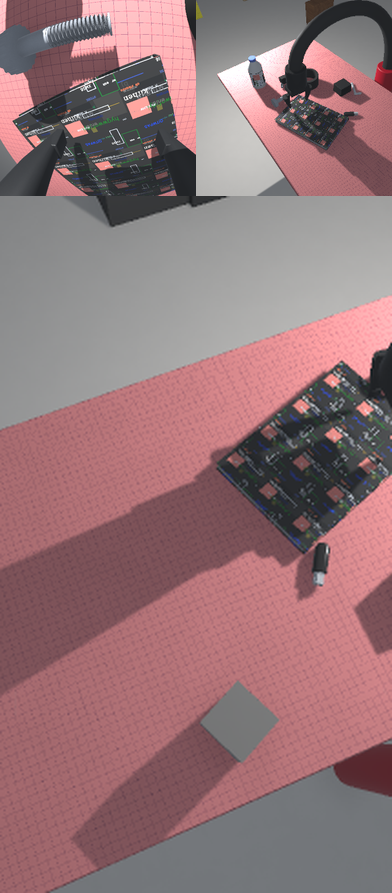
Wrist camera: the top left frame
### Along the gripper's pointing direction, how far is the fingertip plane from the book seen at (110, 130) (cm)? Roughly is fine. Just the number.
2

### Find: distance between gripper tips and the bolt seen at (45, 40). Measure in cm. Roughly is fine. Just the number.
8

